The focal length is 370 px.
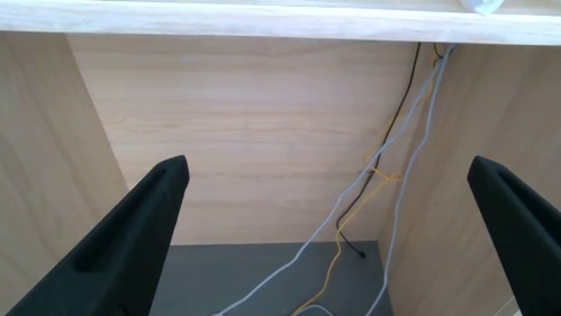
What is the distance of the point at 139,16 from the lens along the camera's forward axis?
0.222m

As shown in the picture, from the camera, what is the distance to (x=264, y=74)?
767mm

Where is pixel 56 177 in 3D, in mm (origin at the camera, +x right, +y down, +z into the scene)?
(-392, 36, 675)

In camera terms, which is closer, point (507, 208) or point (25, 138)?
point (507, 208)

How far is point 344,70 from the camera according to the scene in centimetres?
75.8

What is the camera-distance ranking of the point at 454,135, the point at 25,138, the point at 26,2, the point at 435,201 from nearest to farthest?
the point at 26,2, the point at 25,138, the point at 454,135, the point at 435,201

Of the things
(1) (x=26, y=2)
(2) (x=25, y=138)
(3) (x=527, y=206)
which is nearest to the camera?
(3) (x=527, y=206)

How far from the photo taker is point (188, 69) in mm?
753

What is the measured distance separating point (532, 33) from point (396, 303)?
2.962 feet

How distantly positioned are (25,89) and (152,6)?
0.505m

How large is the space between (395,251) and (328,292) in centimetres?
22.3

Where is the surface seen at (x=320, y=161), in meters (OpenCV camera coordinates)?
(0.099, 0.012, 0.923)

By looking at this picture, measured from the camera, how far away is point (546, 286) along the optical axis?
85 millimetres

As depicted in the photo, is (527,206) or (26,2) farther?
(26,2)

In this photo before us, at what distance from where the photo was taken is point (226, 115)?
0.829 metres

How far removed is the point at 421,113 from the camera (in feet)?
2.616

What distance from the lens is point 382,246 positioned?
1.079m

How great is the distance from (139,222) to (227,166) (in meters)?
0.840

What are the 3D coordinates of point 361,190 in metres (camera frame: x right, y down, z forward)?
(0.215, 0.091, 0.987)

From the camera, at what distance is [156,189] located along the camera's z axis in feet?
0.364

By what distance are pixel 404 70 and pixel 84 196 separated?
685 mm

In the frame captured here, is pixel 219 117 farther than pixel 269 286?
No

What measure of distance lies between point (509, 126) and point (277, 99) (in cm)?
44.6
